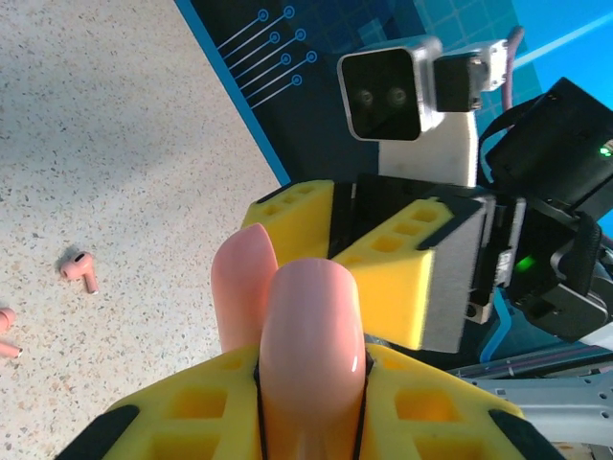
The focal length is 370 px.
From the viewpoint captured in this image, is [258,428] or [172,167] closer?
[258,428]

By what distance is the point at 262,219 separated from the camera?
160 mm

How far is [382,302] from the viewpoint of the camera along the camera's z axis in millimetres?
117

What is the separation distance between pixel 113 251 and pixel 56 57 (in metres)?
0.182

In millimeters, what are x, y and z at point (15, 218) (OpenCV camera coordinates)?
(-198, -8, 252)

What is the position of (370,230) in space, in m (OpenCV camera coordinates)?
(0.033, 0.001, 0.194)

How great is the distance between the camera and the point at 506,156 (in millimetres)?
211

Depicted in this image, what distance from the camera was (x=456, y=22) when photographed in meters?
0.523

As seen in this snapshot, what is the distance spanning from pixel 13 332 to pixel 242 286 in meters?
0.223

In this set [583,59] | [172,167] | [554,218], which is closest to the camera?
[554,218]

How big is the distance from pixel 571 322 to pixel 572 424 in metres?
0.199

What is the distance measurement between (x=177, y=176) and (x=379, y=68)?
30.2 centimetres

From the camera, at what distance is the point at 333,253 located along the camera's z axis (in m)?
0.191

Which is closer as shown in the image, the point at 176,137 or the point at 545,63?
the point at 176,137

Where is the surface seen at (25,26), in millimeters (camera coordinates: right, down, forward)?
(-238, -172, 313)

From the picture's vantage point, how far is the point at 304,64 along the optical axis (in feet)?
1.969

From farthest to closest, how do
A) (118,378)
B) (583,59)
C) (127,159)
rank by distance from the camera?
(583,59)
(127,159)
(118,378)

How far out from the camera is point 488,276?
16.0 cm

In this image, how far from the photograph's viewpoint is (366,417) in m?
0.063

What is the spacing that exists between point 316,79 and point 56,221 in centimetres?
45.4

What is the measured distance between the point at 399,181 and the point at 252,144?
17.54 inches

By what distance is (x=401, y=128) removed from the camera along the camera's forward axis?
0.171 m

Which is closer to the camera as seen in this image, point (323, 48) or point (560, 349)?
point (323, 48)
